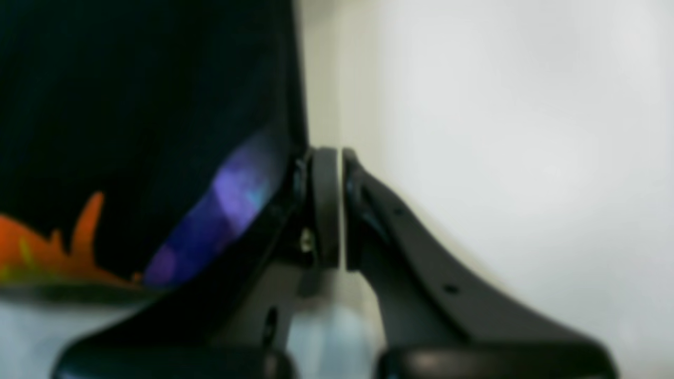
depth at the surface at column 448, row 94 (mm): 124
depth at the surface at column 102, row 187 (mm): 129
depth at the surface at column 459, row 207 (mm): 122
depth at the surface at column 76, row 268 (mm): 124
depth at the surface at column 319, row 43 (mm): 131
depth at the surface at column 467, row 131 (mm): 123
